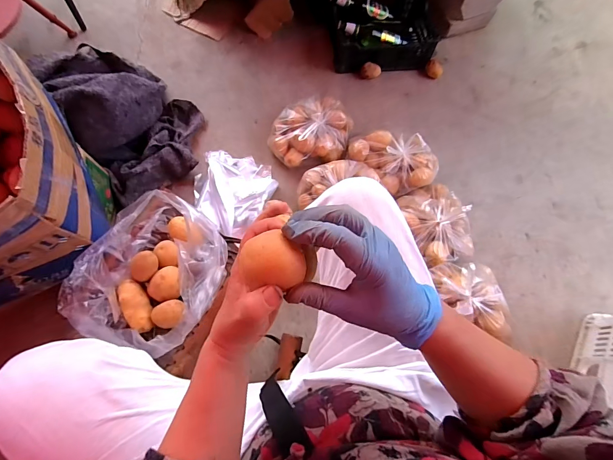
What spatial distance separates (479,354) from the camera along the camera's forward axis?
0.302 m

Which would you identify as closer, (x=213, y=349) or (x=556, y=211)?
(x=213, y=349)

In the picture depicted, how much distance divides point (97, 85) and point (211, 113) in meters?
0.353

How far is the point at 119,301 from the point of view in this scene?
576mm

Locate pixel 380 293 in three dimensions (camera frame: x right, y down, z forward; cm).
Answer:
(5.6, 4.9, 26.3)

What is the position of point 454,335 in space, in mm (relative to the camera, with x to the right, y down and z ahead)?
(127, 91, 298)

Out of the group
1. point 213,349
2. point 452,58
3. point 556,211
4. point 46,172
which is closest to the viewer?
point 213,349

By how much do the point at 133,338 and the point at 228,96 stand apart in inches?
34.64

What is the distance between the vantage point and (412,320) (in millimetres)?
280

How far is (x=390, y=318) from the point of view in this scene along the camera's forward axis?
277 mm

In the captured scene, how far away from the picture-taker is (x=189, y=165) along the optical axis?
0.985 meters

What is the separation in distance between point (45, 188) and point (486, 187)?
3.469 feet

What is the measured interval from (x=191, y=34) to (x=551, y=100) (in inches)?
49.35

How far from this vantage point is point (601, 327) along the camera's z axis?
84.6cm

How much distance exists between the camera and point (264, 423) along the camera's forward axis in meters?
0.402

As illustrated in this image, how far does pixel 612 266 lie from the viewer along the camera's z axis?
93.9 cm

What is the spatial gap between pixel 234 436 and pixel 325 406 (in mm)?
112

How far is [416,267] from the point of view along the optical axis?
49.1 centimetres

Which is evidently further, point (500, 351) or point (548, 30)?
point (548, 30)

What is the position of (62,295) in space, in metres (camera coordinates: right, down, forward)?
(-0.385, 0.102, 0.510)

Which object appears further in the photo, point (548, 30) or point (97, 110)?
point (548, 30)

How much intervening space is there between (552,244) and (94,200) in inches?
44.76

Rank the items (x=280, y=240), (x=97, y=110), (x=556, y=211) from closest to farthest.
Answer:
(x=280, y=240), (x=97, y=110), (x=556, y=211)
